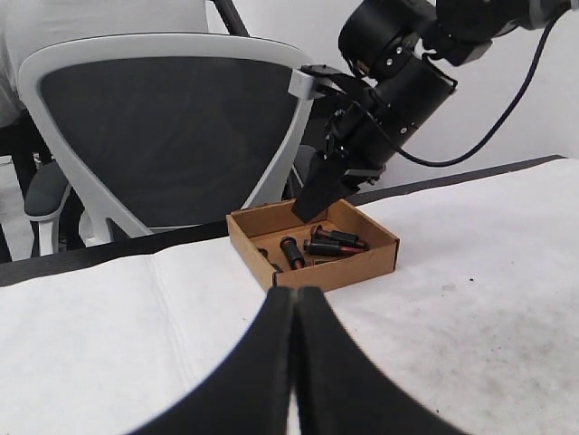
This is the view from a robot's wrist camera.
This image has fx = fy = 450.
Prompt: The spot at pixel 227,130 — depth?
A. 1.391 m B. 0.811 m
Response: B. 0.811 m

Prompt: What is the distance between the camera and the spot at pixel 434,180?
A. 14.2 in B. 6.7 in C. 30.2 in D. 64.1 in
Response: C. 30.2 in

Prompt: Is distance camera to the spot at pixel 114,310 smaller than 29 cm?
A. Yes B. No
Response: B. No

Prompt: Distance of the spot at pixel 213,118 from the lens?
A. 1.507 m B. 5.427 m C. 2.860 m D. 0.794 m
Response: D. 0.794 m

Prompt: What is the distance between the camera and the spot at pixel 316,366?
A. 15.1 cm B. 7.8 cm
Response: B. 7.8 cm

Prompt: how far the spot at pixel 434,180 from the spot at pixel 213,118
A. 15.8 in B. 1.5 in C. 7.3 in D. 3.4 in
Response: A. 15.8 in

